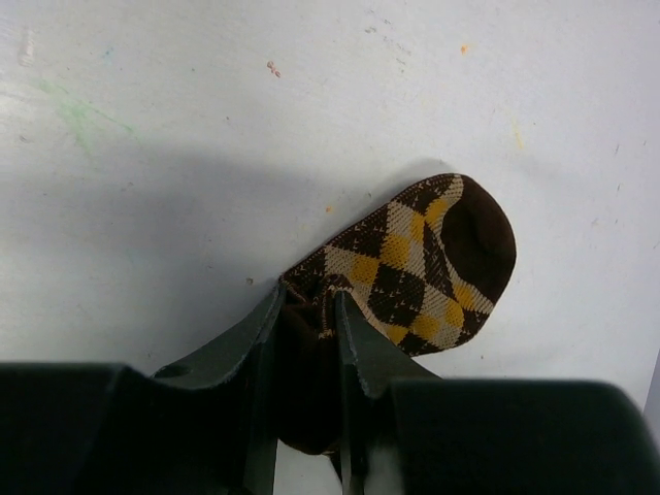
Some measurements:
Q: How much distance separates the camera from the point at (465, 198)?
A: 0.184 meters.
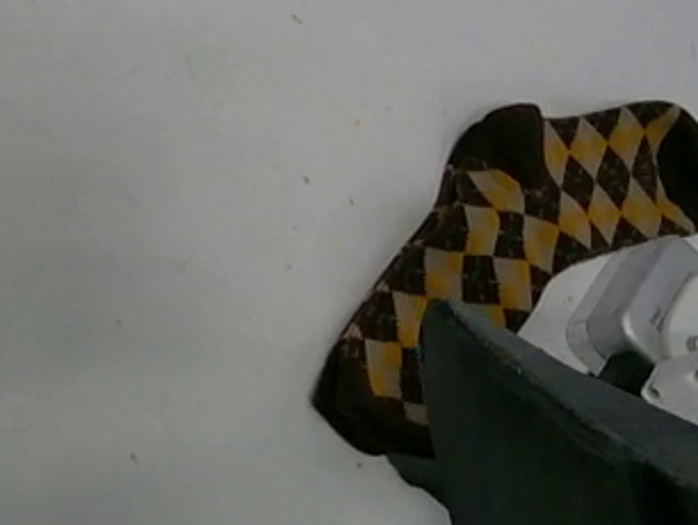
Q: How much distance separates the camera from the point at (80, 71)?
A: 0.337 meters.
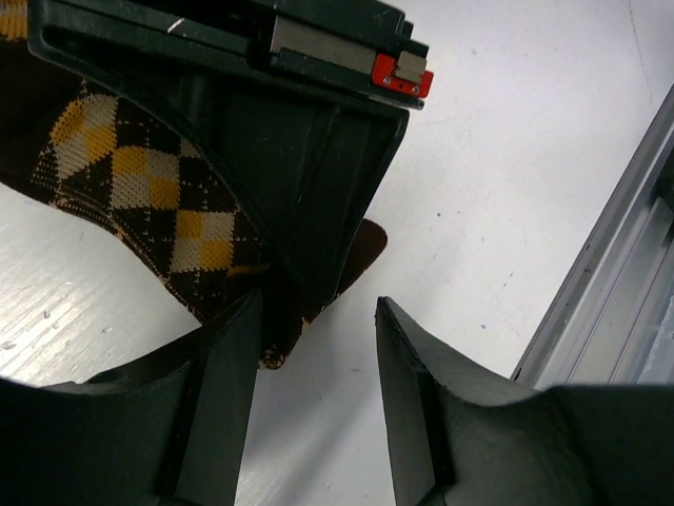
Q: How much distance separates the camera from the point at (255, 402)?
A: 0.172 meters.
